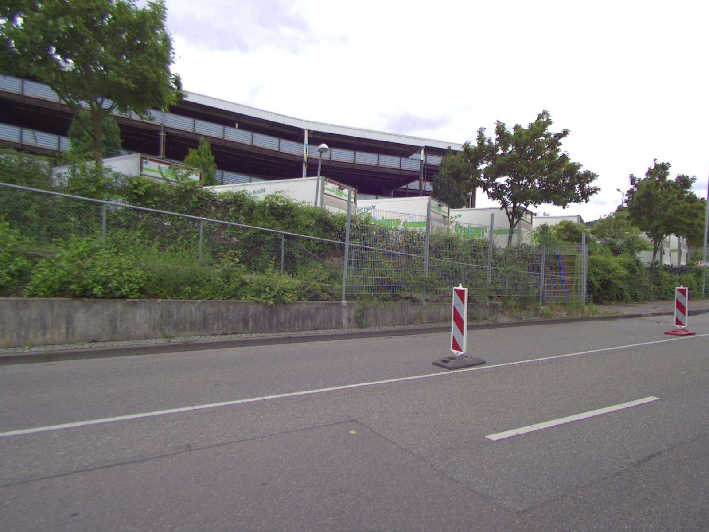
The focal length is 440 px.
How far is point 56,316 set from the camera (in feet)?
25.2

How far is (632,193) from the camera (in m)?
26.2

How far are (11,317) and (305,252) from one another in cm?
741

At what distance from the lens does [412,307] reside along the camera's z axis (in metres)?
11.6

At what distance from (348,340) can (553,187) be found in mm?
12782

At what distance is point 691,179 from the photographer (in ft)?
83.8

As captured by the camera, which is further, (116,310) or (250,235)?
(250,235)

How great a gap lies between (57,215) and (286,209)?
5618 millimetres

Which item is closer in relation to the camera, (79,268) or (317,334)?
(79,268)

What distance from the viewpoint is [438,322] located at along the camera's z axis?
11444 mm

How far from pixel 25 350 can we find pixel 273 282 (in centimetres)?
443

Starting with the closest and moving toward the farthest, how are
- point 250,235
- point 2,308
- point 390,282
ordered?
1. point 2,308
2. point 390,282
3. point 250,235

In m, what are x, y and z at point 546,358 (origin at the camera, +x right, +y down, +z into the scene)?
(3.34, 1.55, 7.40)

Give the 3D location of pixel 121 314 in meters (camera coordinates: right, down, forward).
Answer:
(-4.22, 0.84, 8.15)

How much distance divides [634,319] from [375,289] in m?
9.87

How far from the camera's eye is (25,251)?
27.8 ft

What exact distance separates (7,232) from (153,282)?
2.70m

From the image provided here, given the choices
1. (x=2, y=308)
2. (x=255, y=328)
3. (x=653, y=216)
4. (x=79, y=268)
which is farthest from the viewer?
(x=653, y=216)

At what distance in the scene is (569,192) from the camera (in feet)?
54.4

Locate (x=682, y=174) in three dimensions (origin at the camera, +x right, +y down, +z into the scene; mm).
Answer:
(20078, -5363, 25706)

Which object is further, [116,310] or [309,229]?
[309,229]

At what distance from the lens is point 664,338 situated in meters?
10.2

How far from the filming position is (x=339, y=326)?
402 inches
